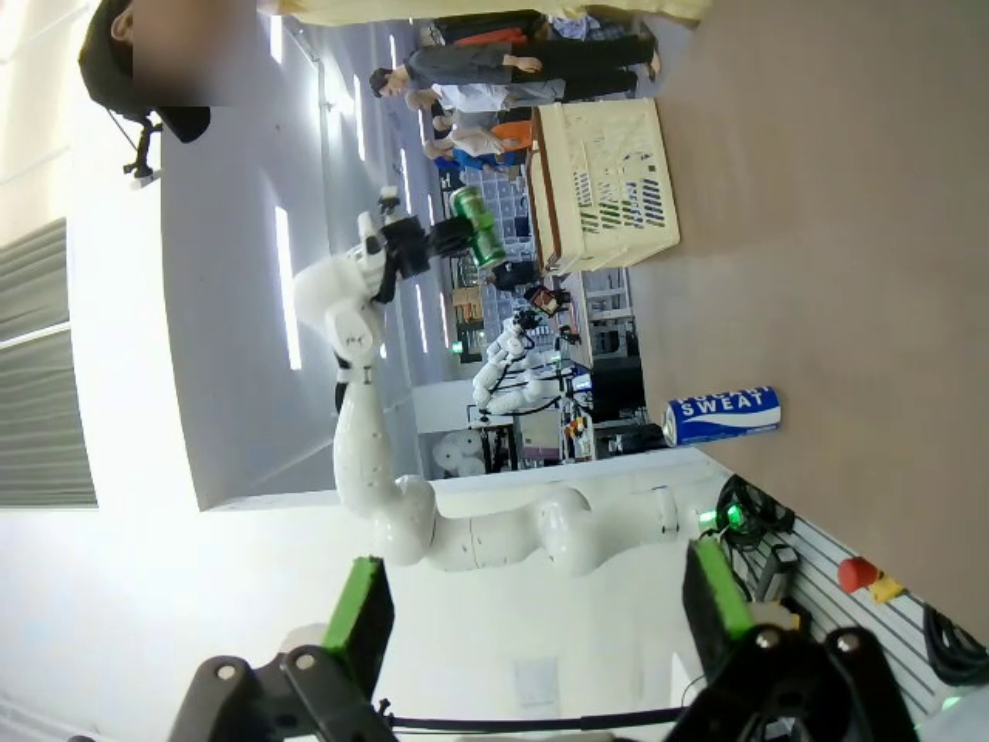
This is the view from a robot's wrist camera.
Can the hand, opened 3 in, get around the blue can near <696, 421>?
Answer:
yes
What's the spatial distance between the blue can near <696, 421> and the green can near <469, 204>? Report lengths in inches. Round it.
Answer:
Best guess: 20 in.
Which sits closer to the camera, the crate near <598, 150> or the blue can near <696, 421>, in this frame?
Answer:
Closer: the blue can
Along the viewing direction, how far away is the green can near <469, 204>? Report lengths in inches. Round it.
Answer:
About 33 in from the camera.
